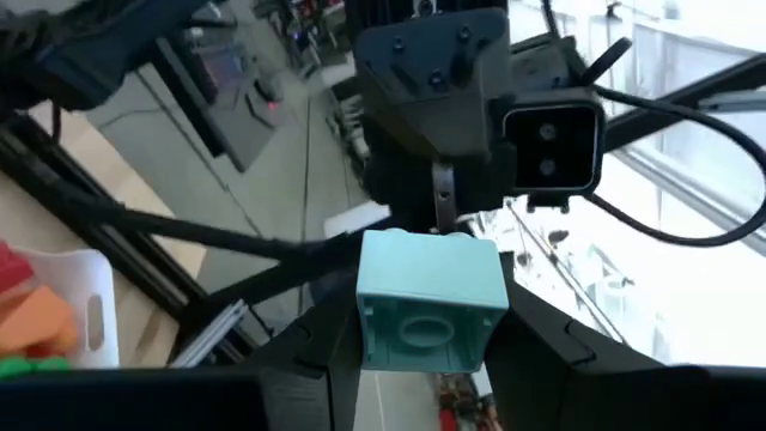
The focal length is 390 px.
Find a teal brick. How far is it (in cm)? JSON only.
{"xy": [425, 293], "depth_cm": 8.0}
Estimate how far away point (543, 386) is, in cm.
6.6
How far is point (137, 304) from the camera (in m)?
0.528
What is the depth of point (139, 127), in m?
2.121
